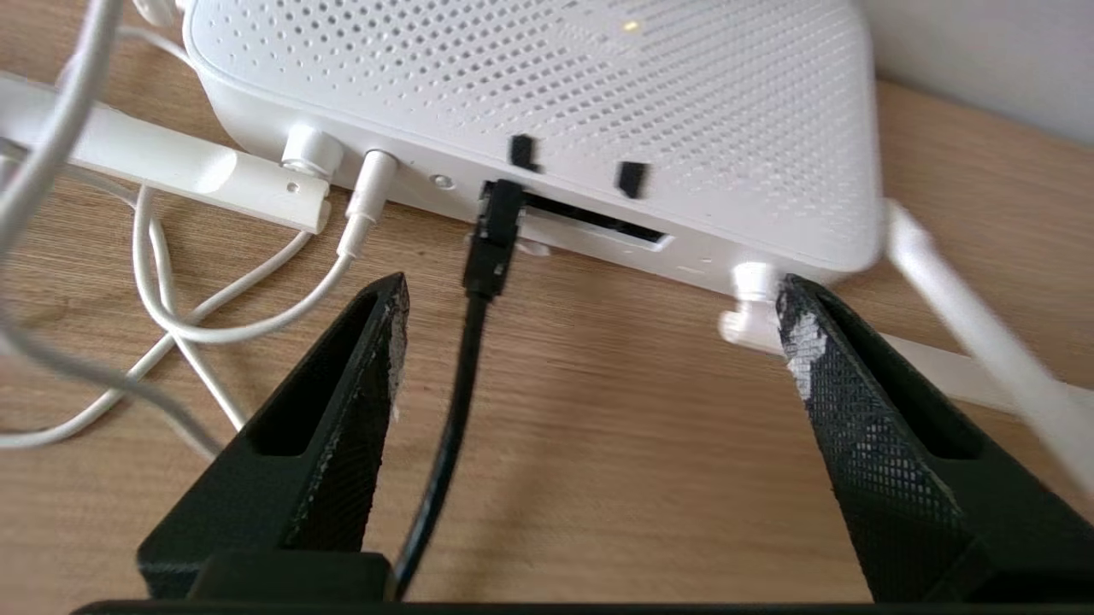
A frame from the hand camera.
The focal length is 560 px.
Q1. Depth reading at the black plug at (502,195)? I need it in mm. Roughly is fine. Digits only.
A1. 136

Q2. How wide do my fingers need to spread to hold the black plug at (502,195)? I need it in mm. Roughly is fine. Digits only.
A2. 11

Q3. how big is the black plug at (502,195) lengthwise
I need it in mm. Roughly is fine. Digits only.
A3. 29

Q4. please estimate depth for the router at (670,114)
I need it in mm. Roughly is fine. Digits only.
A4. 151

